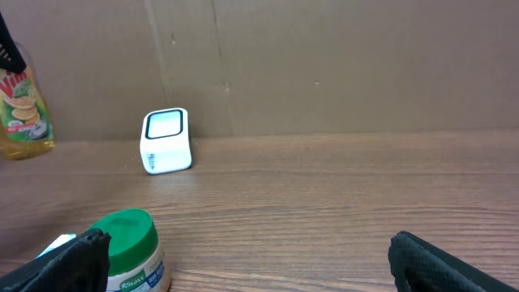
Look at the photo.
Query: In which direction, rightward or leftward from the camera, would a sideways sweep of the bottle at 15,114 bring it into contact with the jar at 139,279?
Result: rightward
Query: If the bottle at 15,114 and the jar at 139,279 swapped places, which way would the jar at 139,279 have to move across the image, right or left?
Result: left
